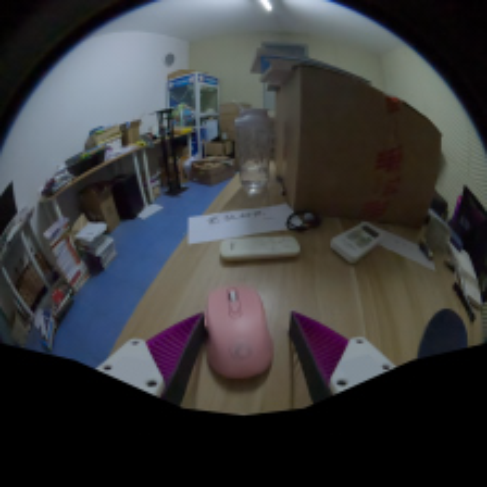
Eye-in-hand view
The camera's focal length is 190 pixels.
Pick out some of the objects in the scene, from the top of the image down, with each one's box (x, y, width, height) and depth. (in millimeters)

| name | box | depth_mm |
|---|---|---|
| large cardboard box | [276, 65, 165, 161] | 284 |
| large cardboard box | [220, 102, 32, 39] | 2579 |
| clear plastic bottle | [235, 109, 39, 87] | 373 |
| large cardboard box | [120, 120, 21, 26] | 1696 |
| large cardboard box | [85, 126, 37, 24] | 1421 |
| large cardboard box | [204, 139, 29, 18] | 2816 |
| large cardboard box | [191, 157, 44, 28] | 2389 |
| large cardboard box | [78, 183, 42, 47] | 1436 |
| white paper sign | [189, 204, 105, 40] | 367 |
| white calculator | [330, 222, 50, 41] | 282 |
| white remote control | [220, 237, 80, 24] | 286 |
| pink computer mouse | [204, 285, 70, 93] | 139 |
| dark mouse pad | [146, 313, 61, 91] | 98 |

